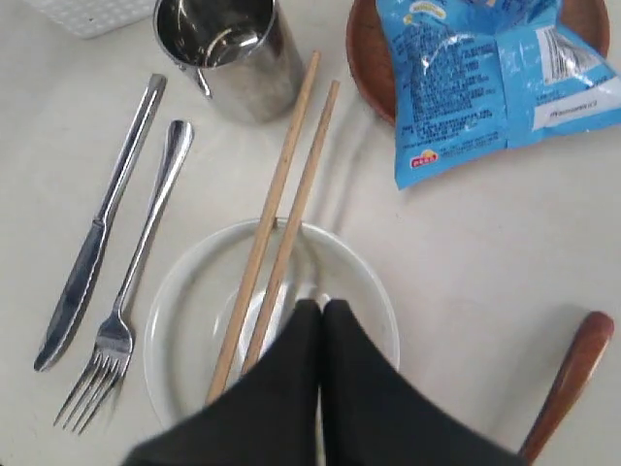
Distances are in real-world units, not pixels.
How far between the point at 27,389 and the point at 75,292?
0.222 feet

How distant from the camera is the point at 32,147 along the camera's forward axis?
34.5cm

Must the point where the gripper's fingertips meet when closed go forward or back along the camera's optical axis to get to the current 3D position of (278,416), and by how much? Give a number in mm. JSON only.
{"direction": "back", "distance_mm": 54}

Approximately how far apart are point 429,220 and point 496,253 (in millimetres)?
41

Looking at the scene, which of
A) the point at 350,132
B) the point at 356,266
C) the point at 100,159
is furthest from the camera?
the point at 100,159

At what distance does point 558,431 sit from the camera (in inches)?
9.86

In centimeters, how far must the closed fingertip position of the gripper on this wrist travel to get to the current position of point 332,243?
11.9

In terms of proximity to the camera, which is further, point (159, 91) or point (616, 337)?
point (159, 91)

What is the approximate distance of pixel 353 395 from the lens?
7.3cm

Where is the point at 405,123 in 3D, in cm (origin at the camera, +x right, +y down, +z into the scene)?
(5.1, -4.8, 25.8)

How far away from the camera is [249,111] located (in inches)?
11.79

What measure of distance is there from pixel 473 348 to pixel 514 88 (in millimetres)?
139

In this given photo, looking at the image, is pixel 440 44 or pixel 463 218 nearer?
pixel 440 44

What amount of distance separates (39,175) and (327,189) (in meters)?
0.206

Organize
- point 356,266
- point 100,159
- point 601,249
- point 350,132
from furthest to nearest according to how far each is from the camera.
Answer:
point 100,159
point 350,132
point 601,249
point 356,266

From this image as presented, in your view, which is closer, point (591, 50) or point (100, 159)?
point (591, 50)

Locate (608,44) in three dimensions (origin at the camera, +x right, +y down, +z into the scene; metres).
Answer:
(0.169, -0.096, 0.273)

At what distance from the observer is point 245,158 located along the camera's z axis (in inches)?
12.39

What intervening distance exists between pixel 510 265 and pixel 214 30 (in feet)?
0.732

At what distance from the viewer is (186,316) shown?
0.869ft

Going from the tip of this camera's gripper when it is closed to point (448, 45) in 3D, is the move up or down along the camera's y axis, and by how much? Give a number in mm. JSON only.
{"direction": "up", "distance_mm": 117}

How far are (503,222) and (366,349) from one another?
21.3cm

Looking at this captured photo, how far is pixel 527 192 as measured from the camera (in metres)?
0.278

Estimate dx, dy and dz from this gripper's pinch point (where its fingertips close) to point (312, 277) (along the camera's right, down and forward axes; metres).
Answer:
(0.000, 0.004, 0.163)

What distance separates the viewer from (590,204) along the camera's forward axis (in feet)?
0.888

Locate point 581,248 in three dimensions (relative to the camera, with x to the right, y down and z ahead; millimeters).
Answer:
(150, 19, 267)

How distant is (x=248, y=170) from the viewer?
313 mm
